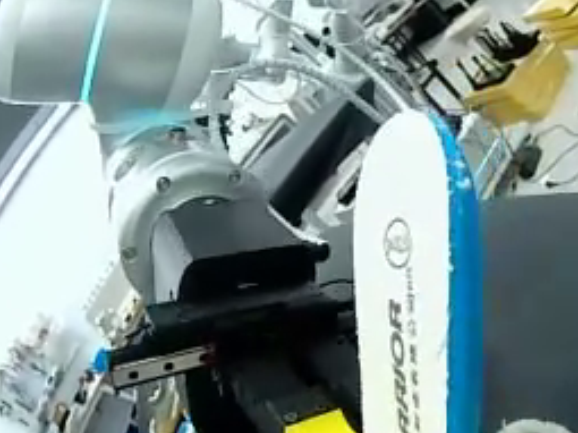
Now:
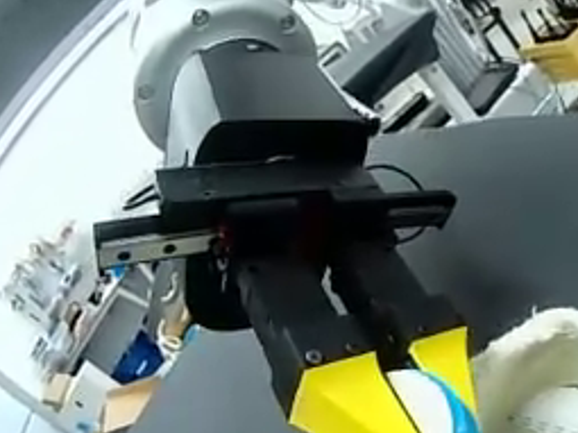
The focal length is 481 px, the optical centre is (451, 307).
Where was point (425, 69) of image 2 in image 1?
[370, 138]
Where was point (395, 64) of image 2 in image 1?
[340, 139]
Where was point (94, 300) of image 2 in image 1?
[79, 399]
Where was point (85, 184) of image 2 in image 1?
[55, 279]
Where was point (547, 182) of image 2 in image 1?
[500, 272]
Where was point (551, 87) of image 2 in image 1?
[497, 132]
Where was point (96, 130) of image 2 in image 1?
[59, 228]
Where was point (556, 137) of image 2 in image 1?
[503, 222]
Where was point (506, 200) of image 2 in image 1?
hidden
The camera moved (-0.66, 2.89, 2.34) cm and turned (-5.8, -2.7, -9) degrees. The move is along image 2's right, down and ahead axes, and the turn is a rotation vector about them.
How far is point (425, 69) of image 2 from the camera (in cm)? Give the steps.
Match in image 1: (370, 138)
Lens distortion: too large to triangulate
Estimated depth ~ 132.1 cm
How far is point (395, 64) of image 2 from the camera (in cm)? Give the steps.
Match in image 1: (340, 139)
Lens distortion: too large to triangulate
Estimated depth ~ 120.8 cm
